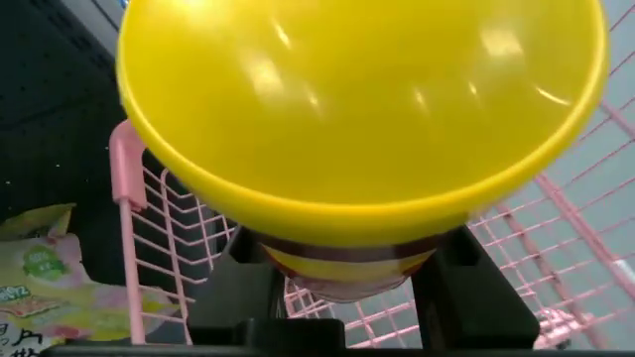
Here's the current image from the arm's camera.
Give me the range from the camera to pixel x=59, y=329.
34.6 centimeters.

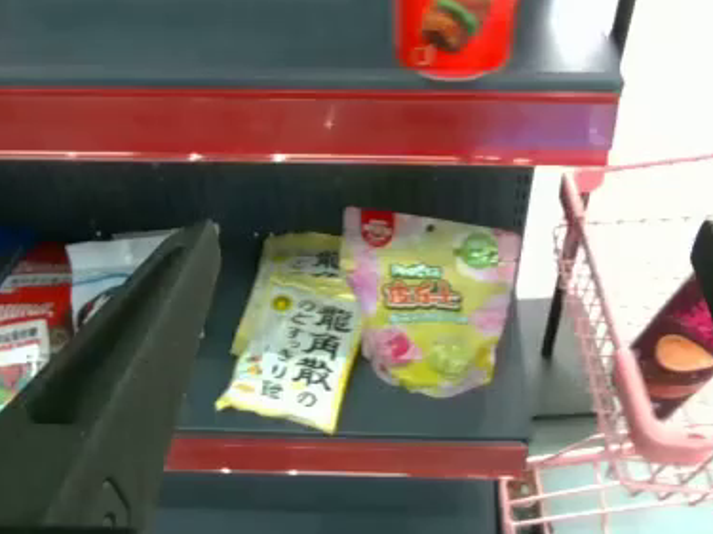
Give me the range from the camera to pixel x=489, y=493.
98.5 centimeters.

